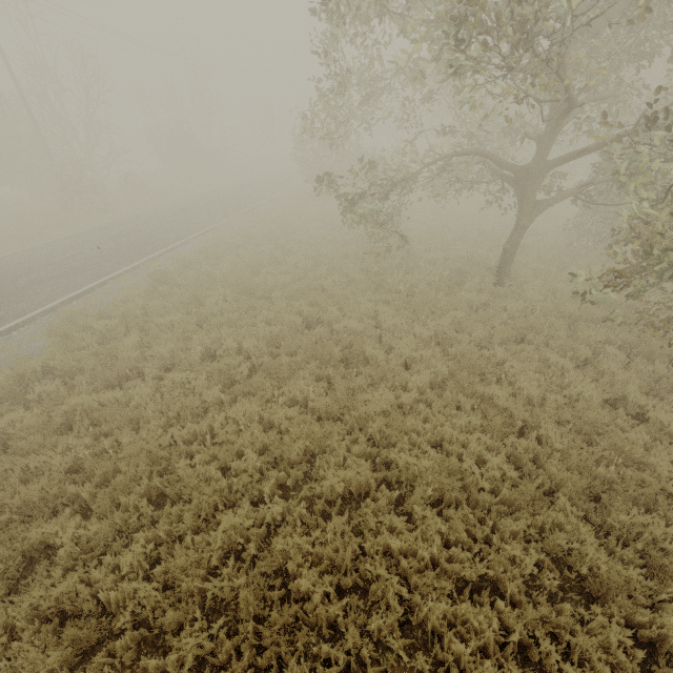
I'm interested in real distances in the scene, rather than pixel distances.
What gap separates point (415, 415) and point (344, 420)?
1407 mm

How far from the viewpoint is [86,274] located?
13.2 meters

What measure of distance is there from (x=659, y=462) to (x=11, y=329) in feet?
50.9

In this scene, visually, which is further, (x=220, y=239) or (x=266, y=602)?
(x=220, y=239)

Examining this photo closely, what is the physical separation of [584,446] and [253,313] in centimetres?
876

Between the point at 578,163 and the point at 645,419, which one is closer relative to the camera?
the point at 645,419

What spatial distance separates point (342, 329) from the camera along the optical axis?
9109 mm

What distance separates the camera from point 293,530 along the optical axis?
481 cm

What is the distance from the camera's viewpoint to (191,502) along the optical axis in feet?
18.0

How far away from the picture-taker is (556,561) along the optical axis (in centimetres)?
468

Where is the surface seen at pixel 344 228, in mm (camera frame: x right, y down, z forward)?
(404, -5515, 17219)

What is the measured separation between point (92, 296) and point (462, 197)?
2310 cm

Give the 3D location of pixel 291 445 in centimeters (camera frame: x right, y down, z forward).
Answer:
(-79, 193, 597)

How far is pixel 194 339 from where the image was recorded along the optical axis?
898cm

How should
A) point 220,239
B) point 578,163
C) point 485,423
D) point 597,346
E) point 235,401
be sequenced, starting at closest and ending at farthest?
point 485,423, point 235,401, point 597,346, point 220,239, point 578,163

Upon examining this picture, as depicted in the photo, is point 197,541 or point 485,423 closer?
point 197,541

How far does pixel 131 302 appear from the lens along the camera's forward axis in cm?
1106

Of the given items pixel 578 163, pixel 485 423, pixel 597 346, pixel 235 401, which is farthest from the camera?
pixel 578 163

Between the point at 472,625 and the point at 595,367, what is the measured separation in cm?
658

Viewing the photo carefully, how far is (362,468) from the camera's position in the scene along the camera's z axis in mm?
5438

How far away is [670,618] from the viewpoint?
3828 millimetres

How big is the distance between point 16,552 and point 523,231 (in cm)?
1329
